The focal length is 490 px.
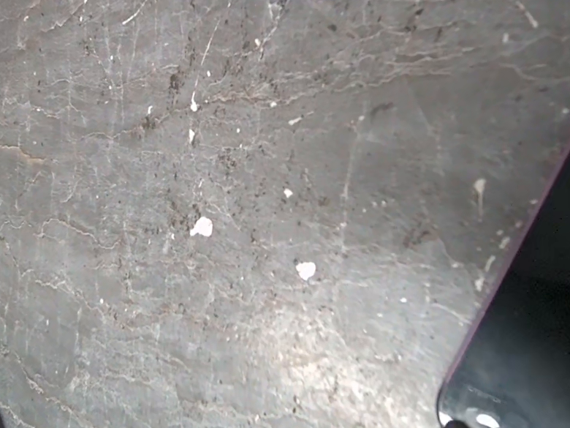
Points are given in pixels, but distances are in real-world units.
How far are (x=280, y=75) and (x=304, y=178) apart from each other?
3.9 centimetres

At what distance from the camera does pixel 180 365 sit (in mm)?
221

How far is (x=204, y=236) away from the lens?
8.35 inches

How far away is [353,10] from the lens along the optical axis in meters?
0.17

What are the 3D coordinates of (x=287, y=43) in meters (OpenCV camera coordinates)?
(0.000, -0.062, 0.187)

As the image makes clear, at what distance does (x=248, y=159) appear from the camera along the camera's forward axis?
0.20 meters

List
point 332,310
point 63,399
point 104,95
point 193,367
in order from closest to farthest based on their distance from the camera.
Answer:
1. point 332,310
2. point 193,367
3. point 104,95
4. point 63,399

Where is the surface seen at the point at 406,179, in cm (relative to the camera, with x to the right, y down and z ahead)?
(3.8, -1.1, 16.6)

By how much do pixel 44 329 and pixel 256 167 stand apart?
171mm

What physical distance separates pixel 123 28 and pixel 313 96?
0.12 m

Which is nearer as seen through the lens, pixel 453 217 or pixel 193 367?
pixel 453 217

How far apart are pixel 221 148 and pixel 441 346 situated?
106 mm

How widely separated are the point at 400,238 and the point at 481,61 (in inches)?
2.25

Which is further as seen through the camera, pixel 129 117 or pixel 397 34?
pixel 129 117

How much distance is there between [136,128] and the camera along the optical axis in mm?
232

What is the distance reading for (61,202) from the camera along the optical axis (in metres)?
0.27

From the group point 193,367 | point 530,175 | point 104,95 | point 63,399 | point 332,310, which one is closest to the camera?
point 530,175

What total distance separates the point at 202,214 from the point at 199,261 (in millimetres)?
19

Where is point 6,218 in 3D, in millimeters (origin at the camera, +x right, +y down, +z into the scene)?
(-180, 3, 298)

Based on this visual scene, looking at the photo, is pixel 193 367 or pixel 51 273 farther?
pixel 51 273

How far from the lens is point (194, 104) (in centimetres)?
21.2

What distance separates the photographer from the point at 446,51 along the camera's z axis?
15.8 cm

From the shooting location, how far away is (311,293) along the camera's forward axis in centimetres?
18.6
